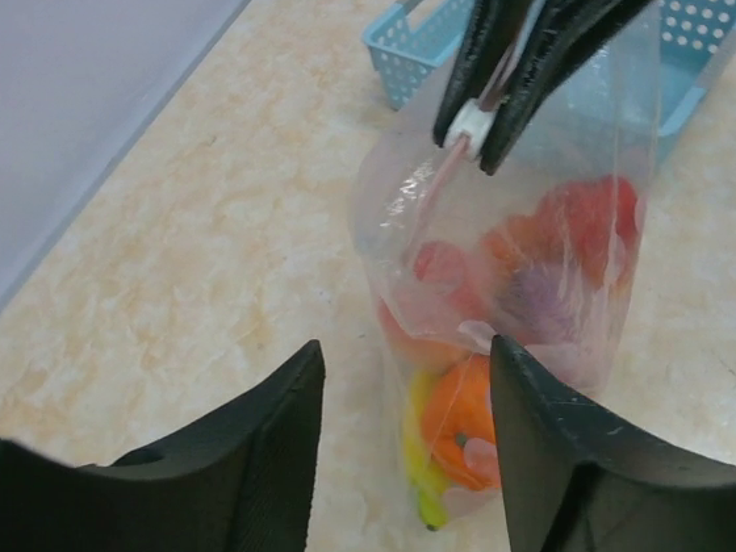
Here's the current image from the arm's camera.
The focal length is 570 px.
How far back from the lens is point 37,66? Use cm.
56.9

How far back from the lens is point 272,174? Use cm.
57.5

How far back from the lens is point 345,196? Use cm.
53.8

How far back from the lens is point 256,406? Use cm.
9.6

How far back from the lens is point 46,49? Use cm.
57.5

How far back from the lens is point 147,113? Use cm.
67.8

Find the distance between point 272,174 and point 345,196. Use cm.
8.6

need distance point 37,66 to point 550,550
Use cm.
64.7

